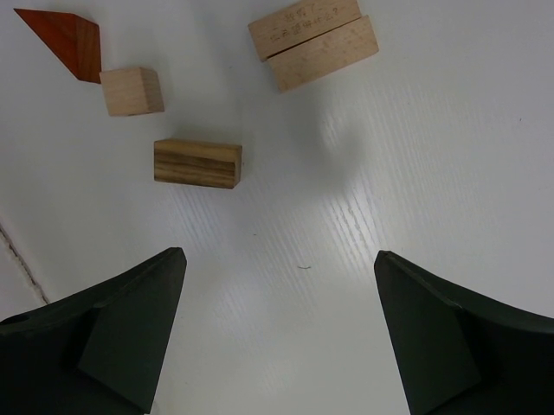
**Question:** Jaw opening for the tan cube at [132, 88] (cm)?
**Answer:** 4

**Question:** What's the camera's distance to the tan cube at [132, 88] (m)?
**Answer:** 0.23

